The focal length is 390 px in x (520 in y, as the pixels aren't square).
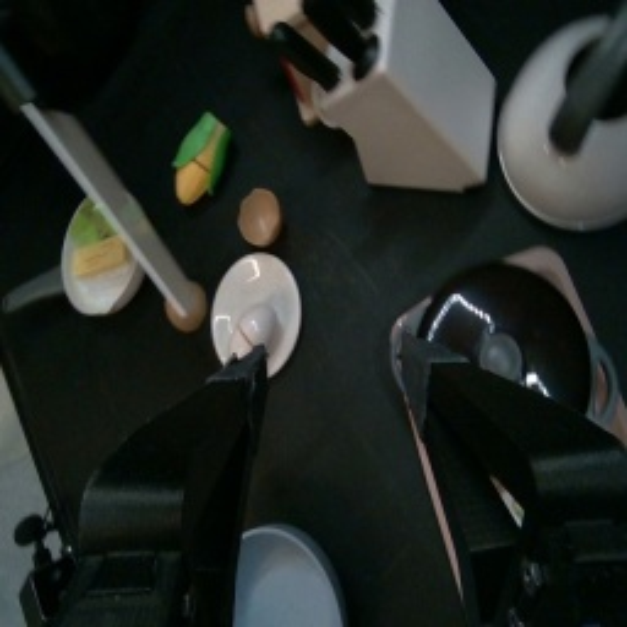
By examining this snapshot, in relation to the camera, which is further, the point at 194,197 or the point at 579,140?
the point at 194,197

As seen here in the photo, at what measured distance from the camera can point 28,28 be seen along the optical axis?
463 millimetres

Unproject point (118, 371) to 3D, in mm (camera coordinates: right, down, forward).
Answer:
(-224, 42, 439)

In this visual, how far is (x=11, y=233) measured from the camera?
53.3 cm

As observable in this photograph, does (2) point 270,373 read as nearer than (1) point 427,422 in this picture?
No

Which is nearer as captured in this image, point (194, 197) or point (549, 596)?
point (549, 596)

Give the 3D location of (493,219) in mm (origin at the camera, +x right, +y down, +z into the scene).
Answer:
(155, -67, 331)

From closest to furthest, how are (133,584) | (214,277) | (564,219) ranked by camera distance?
(133,584), (564,219), (214,277)

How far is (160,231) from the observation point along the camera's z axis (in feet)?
1.465

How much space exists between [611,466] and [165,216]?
1.489ft

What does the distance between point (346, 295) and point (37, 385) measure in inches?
15.76

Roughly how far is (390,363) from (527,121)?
0.585 ft

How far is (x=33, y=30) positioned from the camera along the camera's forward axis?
464 mm

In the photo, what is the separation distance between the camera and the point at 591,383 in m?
0.235

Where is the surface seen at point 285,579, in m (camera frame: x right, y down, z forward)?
(-0.026, 0.171, 0.341)

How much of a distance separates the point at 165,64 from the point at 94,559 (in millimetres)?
517

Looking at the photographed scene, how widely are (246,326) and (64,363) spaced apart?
0.885 feet

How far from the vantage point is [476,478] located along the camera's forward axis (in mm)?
112

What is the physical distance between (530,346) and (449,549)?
143mm

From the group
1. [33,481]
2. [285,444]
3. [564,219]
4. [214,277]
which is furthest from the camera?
[33,481]

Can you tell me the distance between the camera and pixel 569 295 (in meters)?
0.297

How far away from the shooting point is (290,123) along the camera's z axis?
0.410 m

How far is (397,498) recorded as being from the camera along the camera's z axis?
0.325 m
